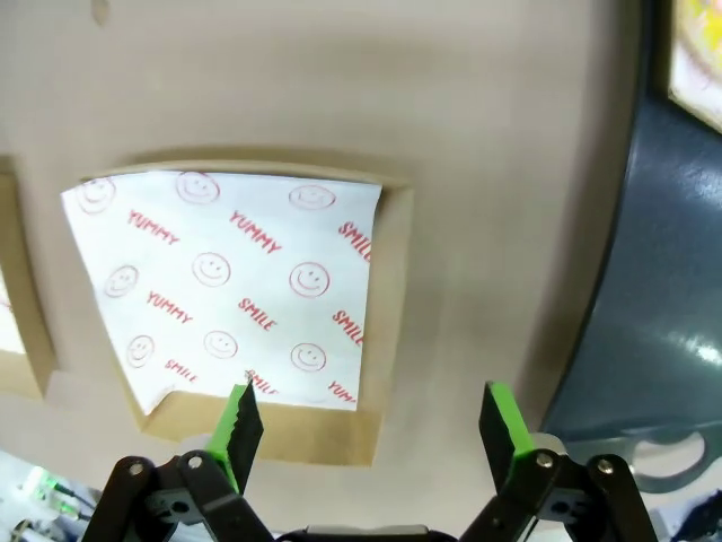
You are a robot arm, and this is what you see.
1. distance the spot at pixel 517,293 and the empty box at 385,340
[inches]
3 inches
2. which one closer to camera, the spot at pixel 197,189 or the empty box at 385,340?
the spot at pixel 197,189
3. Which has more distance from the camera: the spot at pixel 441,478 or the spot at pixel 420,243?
the spot at pixel 441,478
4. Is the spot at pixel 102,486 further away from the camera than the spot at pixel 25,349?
yep
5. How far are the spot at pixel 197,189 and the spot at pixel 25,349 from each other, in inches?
6 inches
